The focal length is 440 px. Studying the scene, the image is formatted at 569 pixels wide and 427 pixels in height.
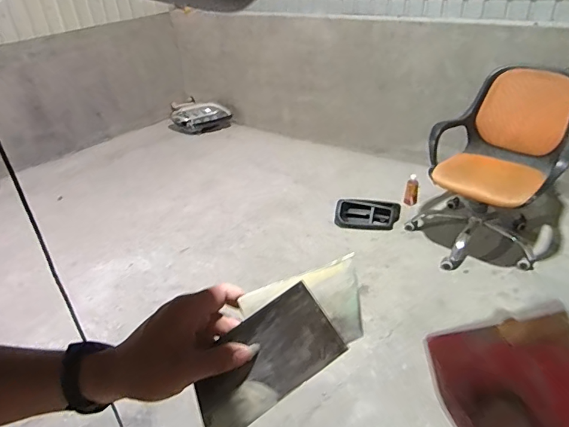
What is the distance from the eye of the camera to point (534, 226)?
232.6 centimetres

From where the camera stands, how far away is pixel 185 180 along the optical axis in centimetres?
285.1

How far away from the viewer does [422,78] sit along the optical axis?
2.70 m

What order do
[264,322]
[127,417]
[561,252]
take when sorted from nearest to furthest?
[264,322]
[127,417]
[561,252]

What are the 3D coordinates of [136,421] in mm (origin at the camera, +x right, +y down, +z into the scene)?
(-530, 746, 1529)

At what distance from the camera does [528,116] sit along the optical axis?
6.907 feet

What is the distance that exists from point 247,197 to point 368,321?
1164 mm

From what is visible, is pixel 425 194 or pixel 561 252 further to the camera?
pixel 425 194

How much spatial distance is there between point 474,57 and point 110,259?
7.454 ft

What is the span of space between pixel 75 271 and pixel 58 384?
77.81 inches

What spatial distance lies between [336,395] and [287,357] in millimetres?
1324

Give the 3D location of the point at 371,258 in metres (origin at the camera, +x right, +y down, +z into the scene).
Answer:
(0.431, 0.223, 2.202)

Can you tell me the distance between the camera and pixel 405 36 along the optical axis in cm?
266.2

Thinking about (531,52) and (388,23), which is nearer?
(531,52)

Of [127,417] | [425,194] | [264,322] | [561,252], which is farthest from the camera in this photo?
[425,194]

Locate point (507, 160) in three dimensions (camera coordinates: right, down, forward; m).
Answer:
(1.071, -0.255, 2.173)

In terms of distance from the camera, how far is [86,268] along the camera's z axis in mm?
2166

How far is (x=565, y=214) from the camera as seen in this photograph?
234.1cm

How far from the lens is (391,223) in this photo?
2.42m

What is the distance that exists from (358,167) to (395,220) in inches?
21.67

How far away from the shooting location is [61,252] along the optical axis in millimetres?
2269

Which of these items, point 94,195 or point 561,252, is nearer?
point 561,252

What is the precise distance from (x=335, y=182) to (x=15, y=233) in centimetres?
184.0
